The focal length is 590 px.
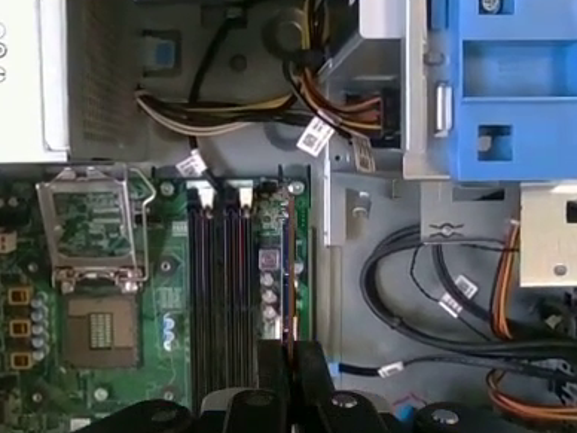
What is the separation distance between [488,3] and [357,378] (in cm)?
23.9

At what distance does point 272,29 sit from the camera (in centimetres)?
33.2

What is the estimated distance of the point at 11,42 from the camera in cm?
17.6

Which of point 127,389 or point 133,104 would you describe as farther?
point 127,389

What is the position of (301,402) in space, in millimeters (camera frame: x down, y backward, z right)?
(41, -132, 3)

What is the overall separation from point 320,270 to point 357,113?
95 mm

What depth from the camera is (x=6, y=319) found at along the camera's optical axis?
1.062 ft

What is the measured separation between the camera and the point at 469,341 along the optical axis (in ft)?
1.11

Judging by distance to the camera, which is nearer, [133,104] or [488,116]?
[488,116]

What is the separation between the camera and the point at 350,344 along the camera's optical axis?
358 mm

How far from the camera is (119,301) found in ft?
1.07

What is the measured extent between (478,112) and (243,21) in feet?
0.62

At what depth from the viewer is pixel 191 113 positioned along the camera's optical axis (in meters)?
0.32

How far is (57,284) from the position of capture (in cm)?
32.4

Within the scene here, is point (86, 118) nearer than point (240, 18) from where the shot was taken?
Yes

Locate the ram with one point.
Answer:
[287, 283]

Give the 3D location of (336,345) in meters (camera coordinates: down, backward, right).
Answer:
(0.077, -0.357, 0.028)

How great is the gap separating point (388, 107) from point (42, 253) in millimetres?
206
